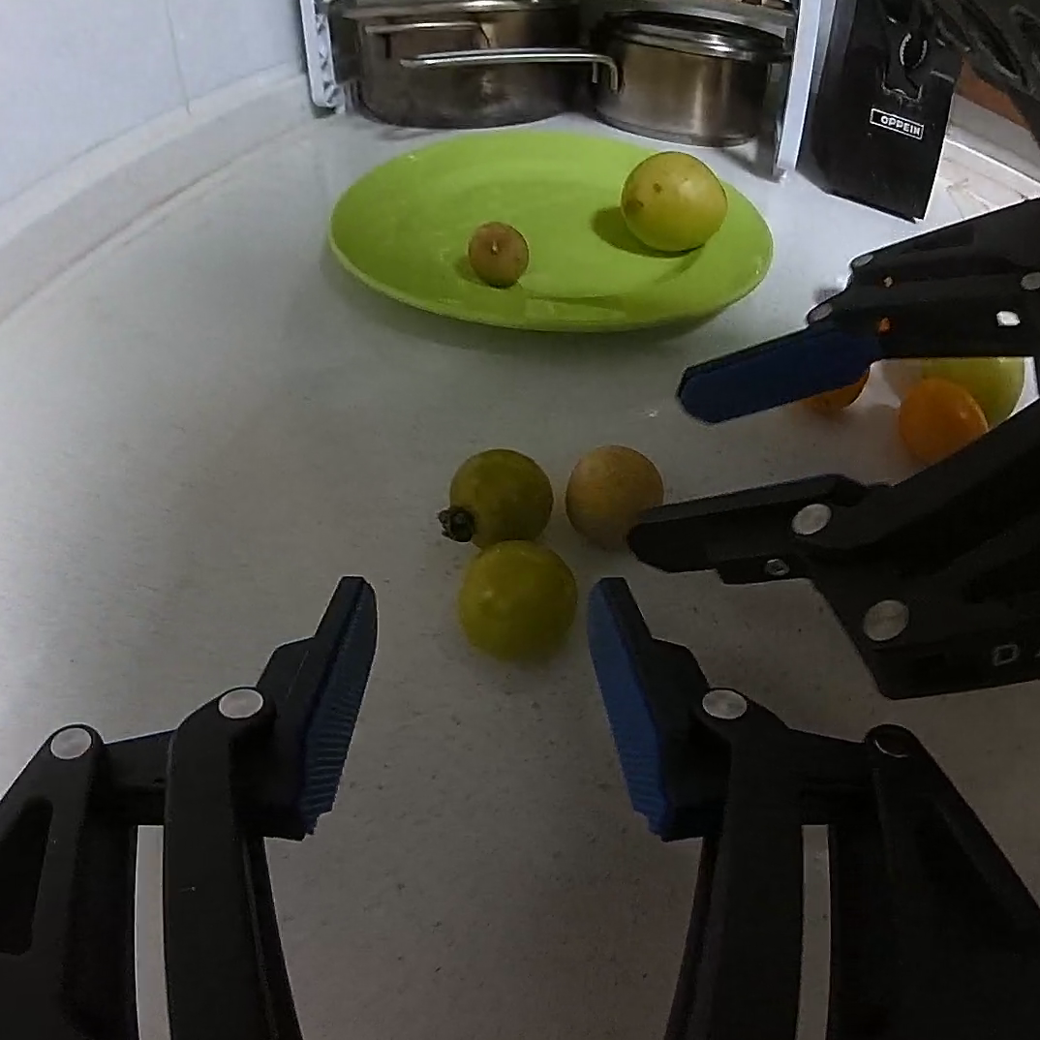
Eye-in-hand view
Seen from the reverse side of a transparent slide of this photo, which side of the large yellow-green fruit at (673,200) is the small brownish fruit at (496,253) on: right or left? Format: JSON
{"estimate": "right"}
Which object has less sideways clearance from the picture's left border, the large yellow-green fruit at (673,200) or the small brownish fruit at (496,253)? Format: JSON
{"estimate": "the small brownish fruit"}
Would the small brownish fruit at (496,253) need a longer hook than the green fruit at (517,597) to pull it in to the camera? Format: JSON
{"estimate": "yes"}
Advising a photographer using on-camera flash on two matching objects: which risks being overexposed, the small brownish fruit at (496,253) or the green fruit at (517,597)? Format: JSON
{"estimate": "the green fruit"}
